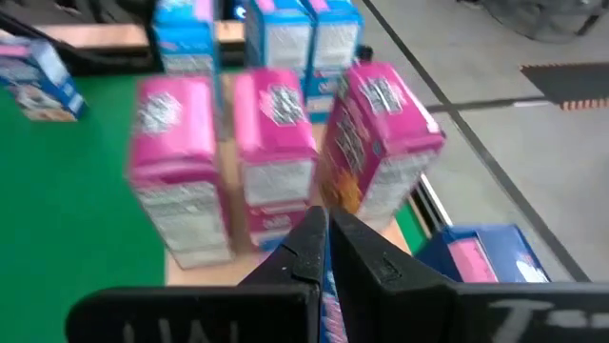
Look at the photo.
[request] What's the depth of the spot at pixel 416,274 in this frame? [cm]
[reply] 6.2 cm
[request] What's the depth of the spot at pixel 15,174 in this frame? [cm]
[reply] 43.3 cm
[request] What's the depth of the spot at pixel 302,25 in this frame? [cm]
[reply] 24.4 cm
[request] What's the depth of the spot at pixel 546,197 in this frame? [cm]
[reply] 156.7 cm
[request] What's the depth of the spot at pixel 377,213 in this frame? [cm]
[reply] 22.9 cm
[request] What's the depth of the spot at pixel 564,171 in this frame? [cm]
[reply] 168.2 cm
